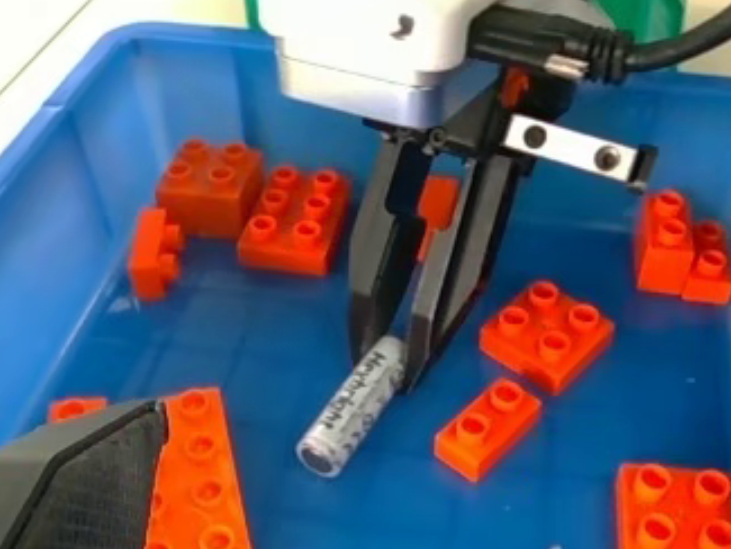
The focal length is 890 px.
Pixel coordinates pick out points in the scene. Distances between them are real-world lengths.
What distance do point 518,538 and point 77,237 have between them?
16.5 cm

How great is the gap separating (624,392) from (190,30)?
187 millimetres

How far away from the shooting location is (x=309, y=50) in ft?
0.62

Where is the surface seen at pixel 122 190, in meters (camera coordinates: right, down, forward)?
(-0.083, -0.028, 0.309)

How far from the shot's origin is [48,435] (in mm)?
83

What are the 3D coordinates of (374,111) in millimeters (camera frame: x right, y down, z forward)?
(2, -33, 189)

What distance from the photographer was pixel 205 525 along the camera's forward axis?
22.2 cm

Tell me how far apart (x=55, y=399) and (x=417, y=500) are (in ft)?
0.36

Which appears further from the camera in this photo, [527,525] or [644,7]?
[644,7]

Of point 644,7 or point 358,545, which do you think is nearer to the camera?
point 358,545

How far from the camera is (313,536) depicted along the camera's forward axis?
0.740 feet

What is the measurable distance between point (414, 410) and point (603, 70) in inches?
4.45

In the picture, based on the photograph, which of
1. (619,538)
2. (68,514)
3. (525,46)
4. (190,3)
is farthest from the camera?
(190,3)

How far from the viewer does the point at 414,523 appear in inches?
8.99

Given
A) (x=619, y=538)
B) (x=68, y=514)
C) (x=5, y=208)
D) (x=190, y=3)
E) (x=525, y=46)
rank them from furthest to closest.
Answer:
(x=190, y=3)
(x=5, y=208)
(x=619, y=538)
(x=525, y=46)
(x=68, y=514)

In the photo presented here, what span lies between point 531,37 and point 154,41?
0.17 metres

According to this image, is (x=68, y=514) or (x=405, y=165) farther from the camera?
(x=405, y=165)

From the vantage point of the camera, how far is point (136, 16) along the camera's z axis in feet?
1.54

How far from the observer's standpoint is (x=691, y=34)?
19.6 cm

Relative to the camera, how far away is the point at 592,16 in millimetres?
226

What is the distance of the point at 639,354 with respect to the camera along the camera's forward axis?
0.883ft

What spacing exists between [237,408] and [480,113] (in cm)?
10.7

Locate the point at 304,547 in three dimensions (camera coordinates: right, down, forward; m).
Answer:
(-0.016, 0.070, 0.223)
